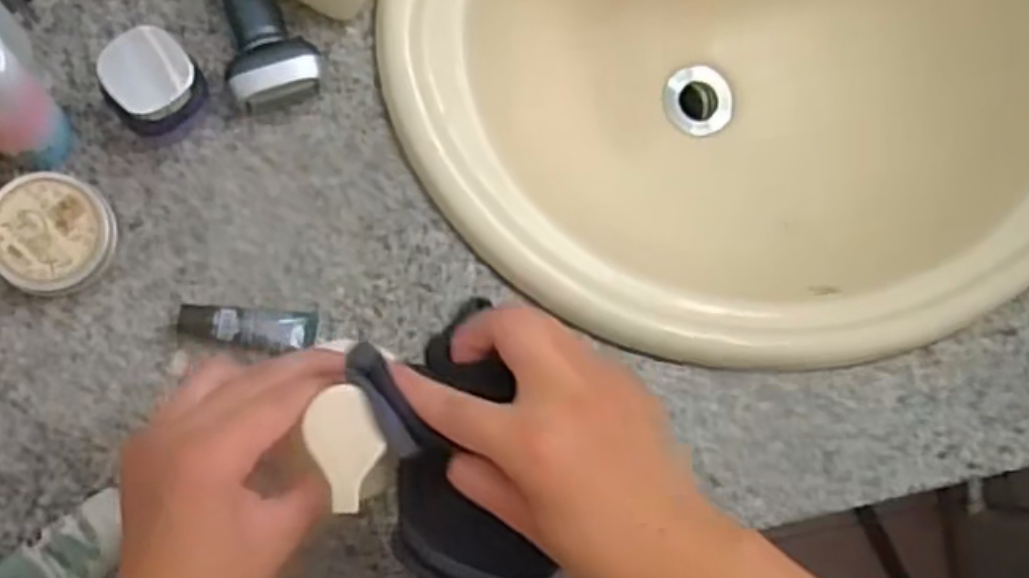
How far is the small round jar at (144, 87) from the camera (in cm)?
56.0
